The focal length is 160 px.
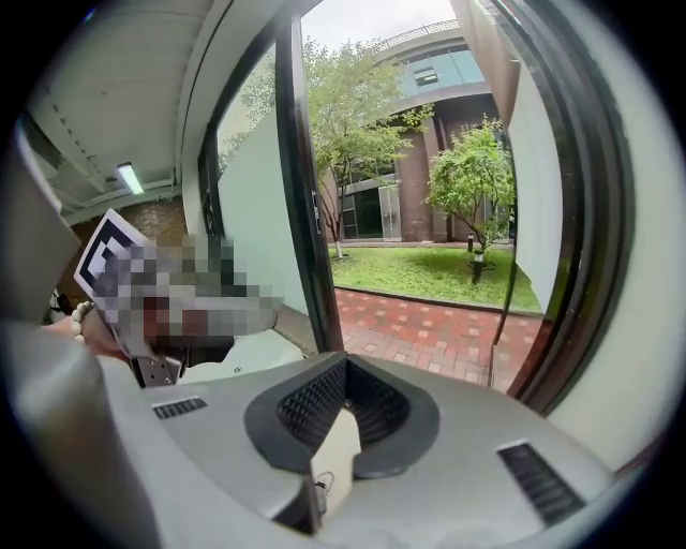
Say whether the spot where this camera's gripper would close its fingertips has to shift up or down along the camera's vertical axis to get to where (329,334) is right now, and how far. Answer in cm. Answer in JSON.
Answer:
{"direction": "down", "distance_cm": 22.7}

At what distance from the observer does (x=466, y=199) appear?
7.095 ft

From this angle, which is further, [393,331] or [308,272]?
[393,331]

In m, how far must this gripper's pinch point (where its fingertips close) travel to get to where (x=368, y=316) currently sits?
1.89

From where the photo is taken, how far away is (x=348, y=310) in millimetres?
2113

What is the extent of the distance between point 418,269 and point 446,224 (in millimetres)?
3694

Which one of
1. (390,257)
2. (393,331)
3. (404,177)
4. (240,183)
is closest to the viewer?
(240,183)

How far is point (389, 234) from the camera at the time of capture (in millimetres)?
7353

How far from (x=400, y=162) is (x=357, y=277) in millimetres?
5781

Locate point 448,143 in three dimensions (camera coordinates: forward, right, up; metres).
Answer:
(4.307, 3.760, 4.654)

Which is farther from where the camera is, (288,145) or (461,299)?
(461,299)

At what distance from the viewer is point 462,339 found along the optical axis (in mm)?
1237

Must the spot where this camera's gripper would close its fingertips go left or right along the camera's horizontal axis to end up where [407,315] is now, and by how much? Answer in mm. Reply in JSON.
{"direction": "right", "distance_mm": 744}

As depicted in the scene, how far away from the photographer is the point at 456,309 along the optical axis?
5.545 ft

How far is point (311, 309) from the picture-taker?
0.66 m

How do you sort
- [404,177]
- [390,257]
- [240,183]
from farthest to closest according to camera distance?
[404,177] → [390,257] → [240,183]

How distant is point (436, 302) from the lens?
1.87m

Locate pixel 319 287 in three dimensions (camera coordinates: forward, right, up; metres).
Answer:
(0.624, -0.099, -0.066)

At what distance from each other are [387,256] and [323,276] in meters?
4.13

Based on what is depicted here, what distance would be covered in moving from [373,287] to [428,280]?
957mm

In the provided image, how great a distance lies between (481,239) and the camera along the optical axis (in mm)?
2689

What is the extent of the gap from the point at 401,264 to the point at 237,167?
3515 mm

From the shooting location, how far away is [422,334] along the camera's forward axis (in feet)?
4.73

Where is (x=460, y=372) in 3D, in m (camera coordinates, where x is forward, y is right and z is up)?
(0.929, 0.860, -0.758)

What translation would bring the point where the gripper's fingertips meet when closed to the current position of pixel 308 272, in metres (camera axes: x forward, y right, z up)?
(0.497, -0.134, 0.046)

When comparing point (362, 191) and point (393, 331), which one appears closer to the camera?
point (393, 331)

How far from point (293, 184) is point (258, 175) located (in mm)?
419
